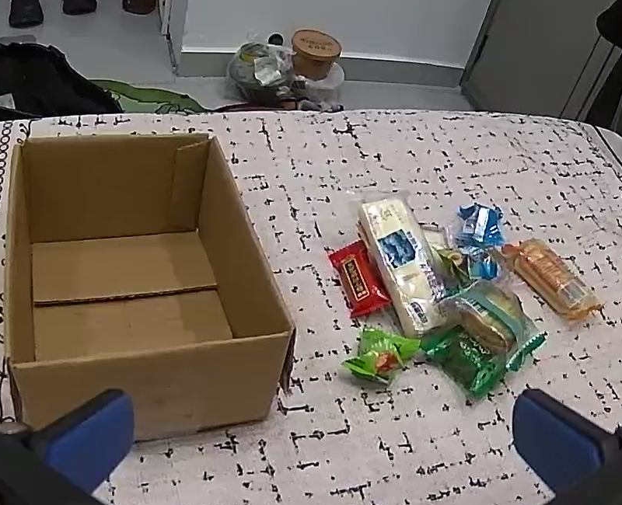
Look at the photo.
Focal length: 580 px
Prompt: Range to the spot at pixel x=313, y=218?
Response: About 54.1 centimetres.

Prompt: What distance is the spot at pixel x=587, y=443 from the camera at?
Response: About 9.5 centimetres.

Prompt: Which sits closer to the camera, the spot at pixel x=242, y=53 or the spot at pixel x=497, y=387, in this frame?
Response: The spot at pixel x=497, y=387.

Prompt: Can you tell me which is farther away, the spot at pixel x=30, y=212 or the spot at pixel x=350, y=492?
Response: The spot at pixel x=30, y=212.

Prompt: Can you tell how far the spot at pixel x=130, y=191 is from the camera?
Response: About 44.4 centimetres.

